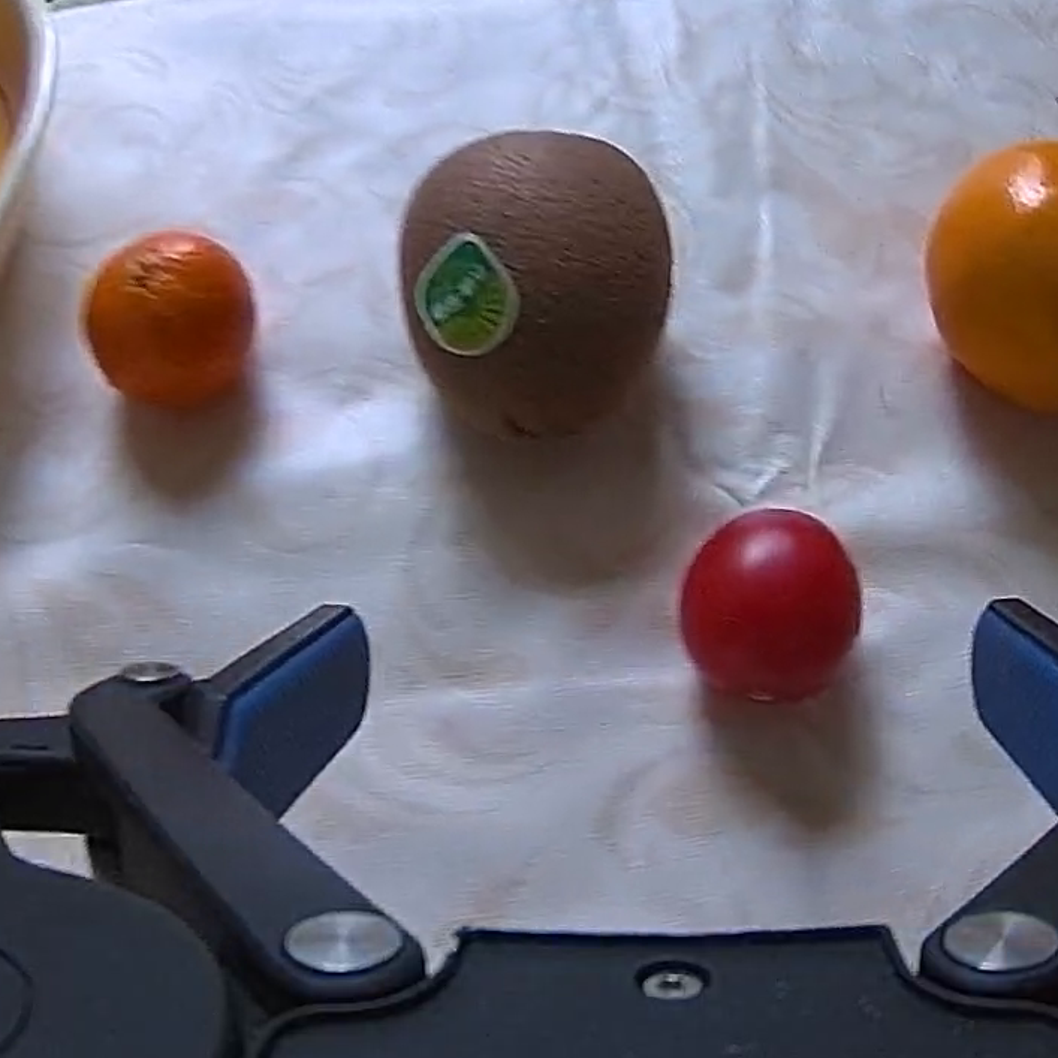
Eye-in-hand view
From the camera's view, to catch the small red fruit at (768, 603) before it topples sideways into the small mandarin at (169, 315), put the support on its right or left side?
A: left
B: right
A
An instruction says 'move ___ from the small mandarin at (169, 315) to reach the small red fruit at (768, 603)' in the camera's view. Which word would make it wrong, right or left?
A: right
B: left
B
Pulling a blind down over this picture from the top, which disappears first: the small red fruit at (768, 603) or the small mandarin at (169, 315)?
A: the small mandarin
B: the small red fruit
A
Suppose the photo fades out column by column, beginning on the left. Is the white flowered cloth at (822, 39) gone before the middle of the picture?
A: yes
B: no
B
